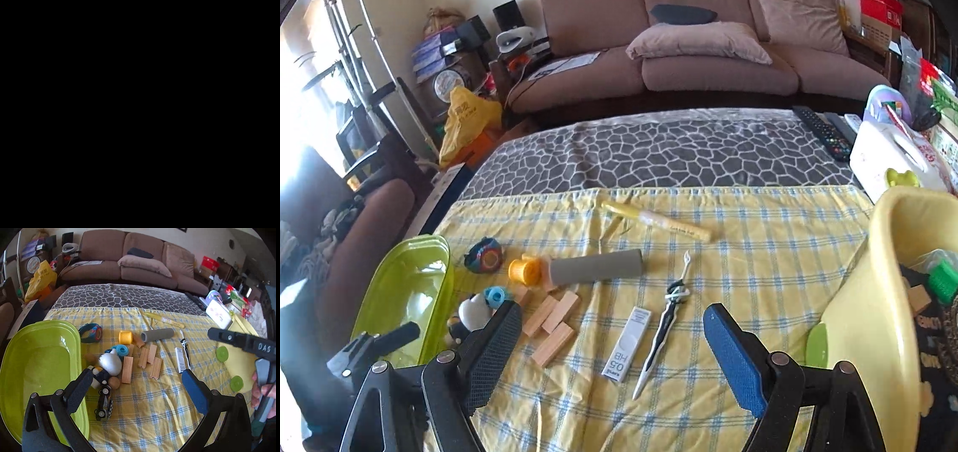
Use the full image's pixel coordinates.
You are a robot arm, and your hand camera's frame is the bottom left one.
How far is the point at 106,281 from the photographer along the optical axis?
88.0cm

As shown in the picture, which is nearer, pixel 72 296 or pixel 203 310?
pixel 72 296

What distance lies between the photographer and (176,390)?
7.60 inches

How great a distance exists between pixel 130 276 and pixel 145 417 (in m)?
1.030

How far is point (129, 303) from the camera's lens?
390 millimetres

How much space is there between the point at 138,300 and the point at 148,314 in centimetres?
11.8

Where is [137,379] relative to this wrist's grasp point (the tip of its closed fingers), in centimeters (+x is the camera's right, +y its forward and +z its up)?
(0.1, 7.0, -4.6)

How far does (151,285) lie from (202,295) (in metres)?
0.818

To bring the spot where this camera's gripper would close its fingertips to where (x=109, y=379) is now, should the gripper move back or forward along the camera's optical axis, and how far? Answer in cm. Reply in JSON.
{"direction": "forward", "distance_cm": 4.1}

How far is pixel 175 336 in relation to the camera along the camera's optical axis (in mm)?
315

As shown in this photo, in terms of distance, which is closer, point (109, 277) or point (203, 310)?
point (203, 310)

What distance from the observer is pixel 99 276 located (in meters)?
0.816

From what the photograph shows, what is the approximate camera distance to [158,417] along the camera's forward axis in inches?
6.01

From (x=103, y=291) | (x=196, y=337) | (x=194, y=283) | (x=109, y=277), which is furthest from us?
(x=194, y=283)

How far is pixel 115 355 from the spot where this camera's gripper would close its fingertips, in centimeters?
6.8

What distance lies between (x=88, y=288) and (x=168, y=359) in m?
0.453

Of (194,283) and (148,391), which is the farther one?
(194,283)

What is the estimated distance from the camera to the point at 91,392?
163mm

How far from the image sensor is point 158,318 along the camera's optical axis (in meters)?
0.341

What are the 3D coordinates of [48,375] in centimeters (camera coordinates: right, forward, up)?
(-18.4, 15.5, -7.6)

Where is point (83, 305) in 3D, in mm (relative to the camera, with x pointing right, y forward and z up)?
(-190, 330, 118)

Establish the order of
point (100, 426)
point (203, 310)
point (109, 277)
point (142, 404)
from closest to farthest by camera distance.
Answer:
1. point (100, 426)
2. point (142, 404)
3. point (203, 310)
4. point (109, 277)

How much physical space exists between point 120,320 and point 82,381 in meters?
0.244

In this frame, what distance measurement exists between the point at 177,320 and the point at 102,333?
0.880 feet

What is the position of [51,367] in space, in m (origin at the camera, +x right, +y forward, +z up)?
(-0.185, 0.167, -0.061)

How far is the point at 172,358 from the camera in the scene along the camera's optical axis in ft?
0.837

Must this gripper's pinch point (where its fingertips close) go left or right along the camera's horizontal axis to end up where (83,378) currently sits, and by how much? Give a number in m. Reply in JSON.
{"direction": "left", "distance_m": 0.048}
